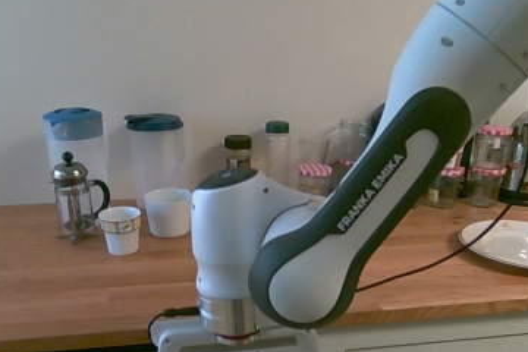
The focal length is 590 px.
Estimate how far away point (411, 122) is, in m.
0.50
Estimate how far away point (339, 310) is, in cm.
55.6
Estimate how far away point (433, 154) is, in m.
0.50
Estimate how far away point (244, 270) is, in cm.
64.3
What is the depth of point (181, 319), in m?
0.70
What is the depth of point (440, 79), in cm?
50.2
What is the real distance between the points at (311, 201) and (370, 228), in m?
0.12
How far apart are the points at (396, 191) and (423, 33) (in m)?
0.15
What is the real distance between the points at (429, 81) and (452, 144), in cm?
5.8
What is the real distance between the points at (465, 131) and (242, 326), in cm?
31.2
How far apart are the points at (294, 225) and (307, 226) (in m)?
0.04
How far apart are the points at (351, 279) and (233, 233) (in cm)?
14.2
